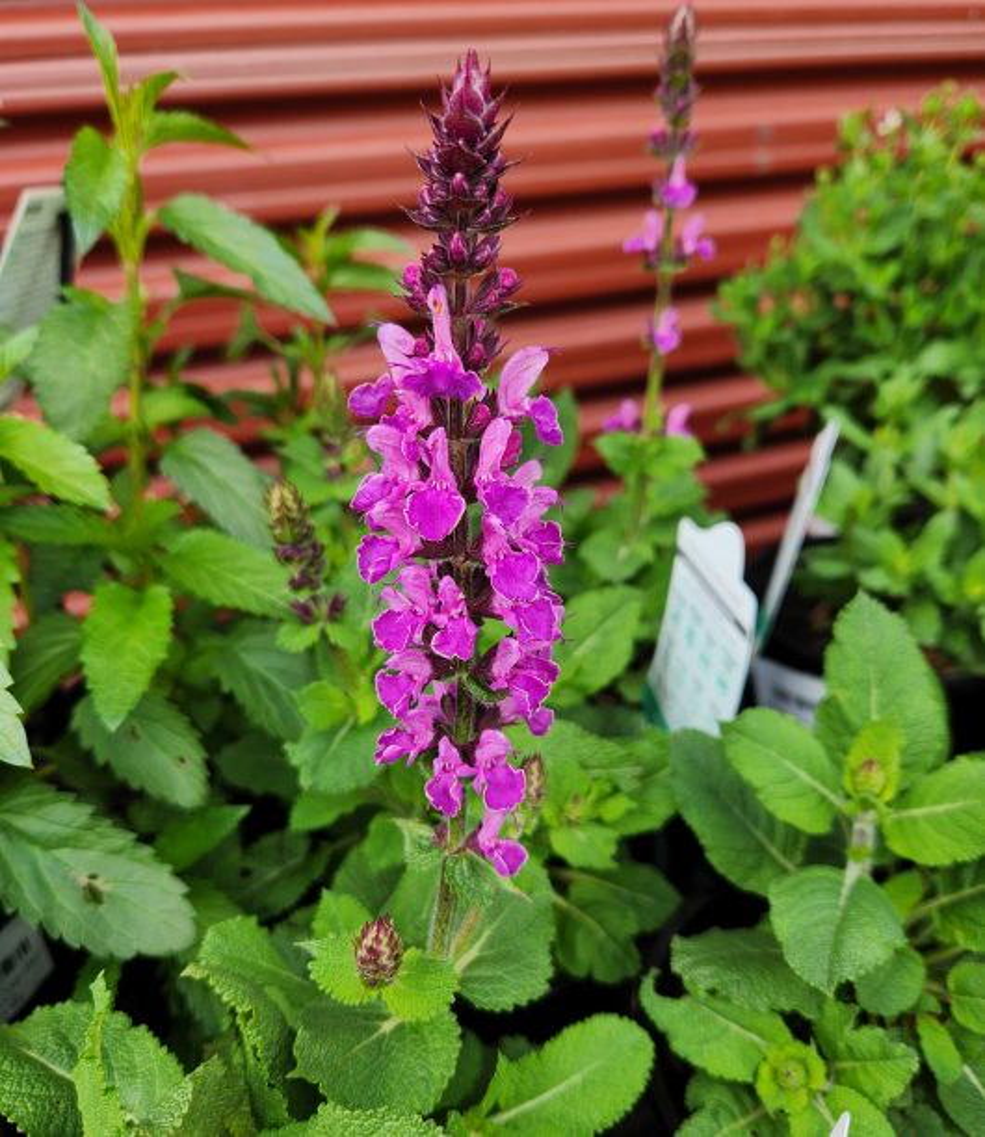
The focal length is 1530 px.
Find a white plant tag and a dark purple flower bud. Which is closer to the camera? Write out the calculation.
White plant tag: pixel (796, 528), depth ≈ 55.5 cm
Dark purple flower bud: pixel (378, 952), depth ≈ 37.5 cm
Depths: 37.5 < 55.5
Answer: dark purple flower bud
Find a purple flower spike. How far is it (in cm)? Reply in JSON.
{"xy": [463, 498], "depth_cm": 34.0}
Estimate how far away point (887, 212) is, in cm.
63.0
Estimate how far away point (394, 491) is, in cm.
33.9
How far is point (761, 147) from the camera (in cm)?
73.6
